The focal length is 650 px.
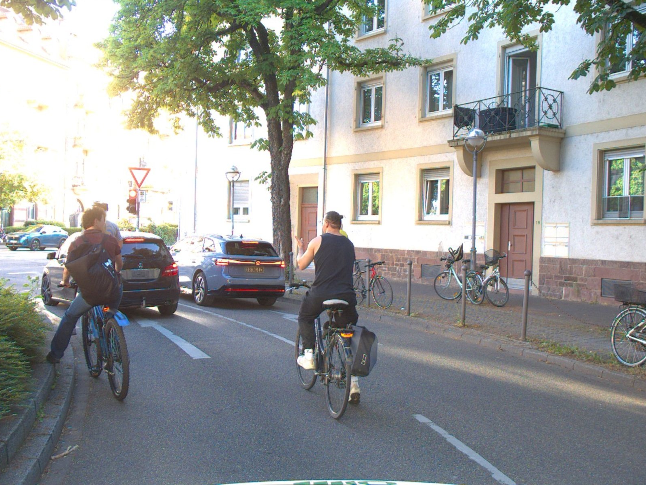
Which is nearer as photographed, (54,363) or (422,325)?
(54,363)

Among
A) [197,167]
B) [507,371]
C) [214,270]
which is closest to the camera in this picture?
[507,371]

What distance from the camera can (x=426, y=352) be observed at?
9.09 m

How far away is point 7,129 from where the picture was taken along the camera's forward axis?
48.2 m

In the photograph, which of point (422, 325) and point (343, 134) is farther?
point (343, 134)

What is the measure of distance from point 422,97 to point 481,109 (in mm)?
2548

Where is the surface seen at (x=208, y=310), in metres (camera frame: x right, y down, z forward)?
(-2.33, 1.31, 13.27)

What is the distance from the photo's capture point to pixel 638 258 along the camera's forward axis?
14281mm

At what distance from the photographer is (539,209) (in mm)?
16765

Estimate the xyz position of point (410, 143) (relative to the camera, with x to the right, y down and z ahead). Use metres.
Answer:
(2.77, -2.98, 20.71)

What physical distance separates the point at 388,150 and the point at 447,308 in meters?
8.71

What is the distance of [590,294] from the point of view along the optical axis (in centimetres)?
1527

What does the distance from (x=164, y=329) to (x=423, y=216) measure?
11.6 metres

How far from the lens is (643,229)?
14177 mm

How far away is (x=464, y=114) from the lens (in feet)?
59.2

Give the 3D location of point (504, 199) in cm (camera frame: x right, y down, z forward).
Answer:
(492, -111, 1772)

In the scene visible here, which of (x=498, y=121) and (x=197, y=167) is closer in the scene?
(x=498, y=121)

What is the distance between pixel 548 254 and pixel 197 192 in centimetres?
1632

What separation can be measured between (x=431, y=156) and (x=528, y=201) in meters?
3.81

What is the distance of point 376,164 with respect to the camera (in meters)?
21.9

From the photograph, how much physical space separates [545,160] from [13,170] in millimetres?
42407

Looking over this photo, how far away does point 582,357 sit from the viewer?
869 cm

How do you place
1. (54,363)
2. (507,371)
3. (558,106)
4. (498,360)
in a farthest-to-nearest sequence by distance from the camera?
(558,106) > (498,360) > (507,371) > (54,363)
